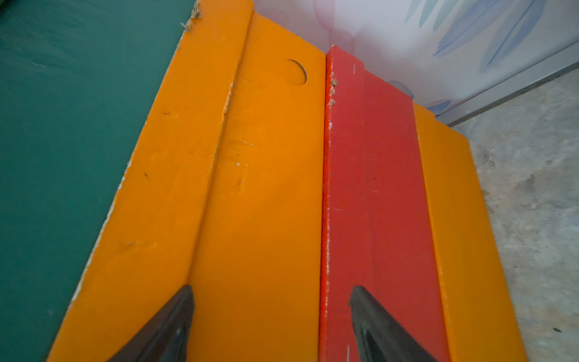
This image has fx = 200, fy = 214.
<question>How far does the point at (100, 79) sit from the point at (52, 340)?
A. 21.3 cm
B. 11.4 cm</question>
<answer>B</answer>
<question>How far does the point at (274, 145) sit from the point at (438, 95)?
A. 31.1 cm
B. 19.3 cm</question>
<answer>A</answer>
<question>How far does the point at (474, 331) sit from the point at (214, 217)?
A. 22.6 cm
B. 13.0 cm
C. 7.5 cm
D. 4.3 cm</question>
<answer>A</answer>
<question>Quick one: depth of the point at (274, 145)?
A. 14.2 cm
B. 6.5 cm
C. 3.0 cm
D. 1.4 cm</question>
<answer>A</answer>
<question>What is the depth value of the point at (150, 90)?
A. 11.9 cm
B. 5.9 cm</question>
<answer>A</answer>
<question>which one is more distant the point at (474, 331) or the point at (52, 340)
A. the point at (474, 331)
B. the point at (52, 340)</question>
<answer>A</answer>
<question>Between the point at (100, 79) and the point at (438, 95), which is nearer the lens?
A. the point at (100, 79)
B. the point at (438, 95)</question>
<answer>A</answer>
